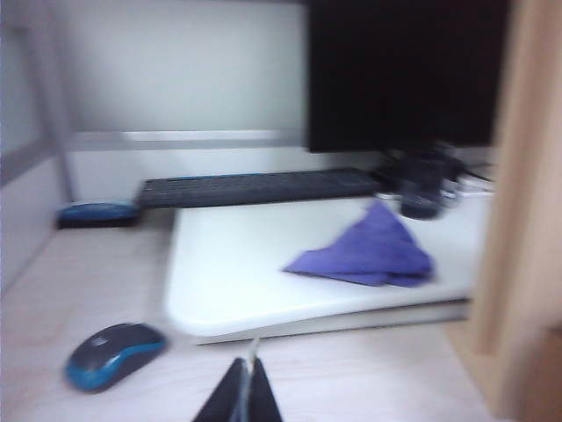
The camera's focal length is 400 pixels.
camera depth of the point at [349, 323] ... 45.2 centimetres
camera depth of the blue mouse at pixel [113, 353] ... 37.1 centimetres
camera depth of the keyboard at pixel [255, 186] ... 73.3 centimetres
camera depth of the purple cloth at pixel [370, 251] ... 46.6 centimetres
